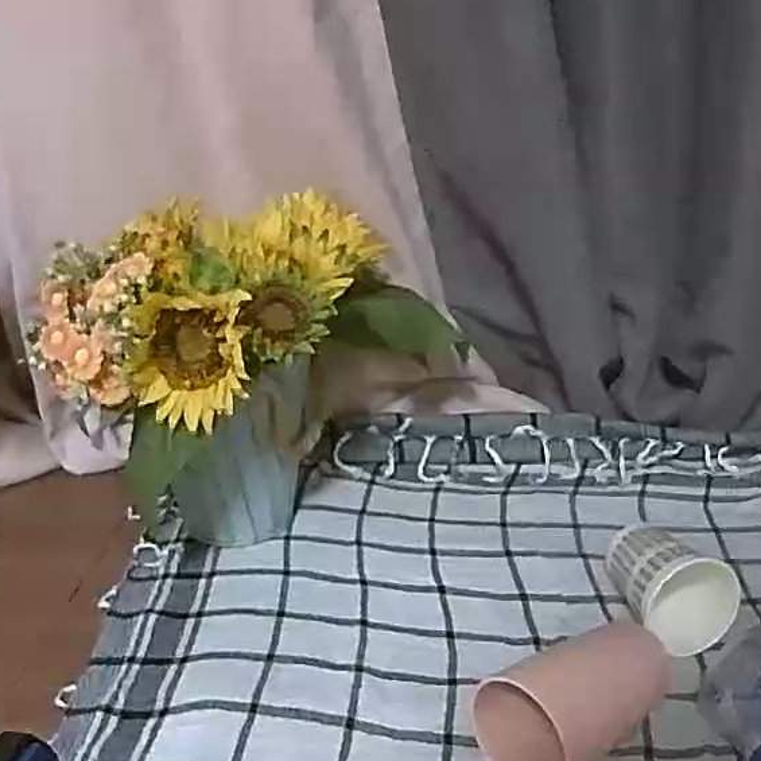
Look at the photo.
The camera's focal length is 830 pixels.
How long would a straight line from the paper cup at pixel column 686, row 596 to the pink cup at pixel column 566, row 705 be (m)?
Roughly 0.15 m in a straight line.
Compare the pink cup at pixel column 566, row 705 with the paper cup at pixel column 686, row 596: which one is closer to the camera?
The pink cup.
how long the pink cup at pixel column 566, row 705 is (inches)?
I'd say 5 in.
